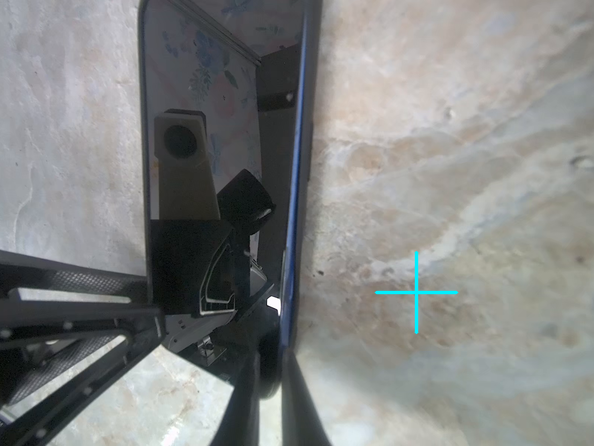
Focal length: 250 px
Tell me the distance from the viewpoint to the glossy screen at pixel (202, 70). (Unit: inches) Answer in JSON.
{"answer_in": 3.8}
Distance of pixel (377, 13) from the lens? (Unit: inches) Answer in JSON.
{"answer_in": 3.1}
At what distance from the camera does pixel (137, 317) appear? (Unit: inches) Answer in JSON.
{"answer_in": 3.6}
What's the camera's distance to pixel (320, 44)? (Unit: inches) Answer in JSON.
{"answer_in": 3.4}
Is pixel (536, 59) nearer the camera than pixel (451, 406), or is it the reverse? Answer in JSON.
{"answer": "pixel (536, 59)"}
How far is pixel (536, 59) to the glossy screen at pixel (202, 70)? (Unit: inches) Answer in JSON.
{"answer_in": 4.1}
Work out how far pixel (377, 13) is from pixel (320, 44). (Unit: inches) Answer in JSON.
{"answer_in": 0.7}
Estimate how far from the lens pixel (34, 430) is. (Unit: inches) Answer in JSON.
{"answer_in": 2.9}
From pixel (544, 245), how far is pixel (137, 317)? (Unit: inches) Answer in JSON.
{"answer_in": 5.4}
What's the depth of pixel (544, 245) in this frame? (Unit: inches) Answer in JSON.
{"answer_in": 3.1}
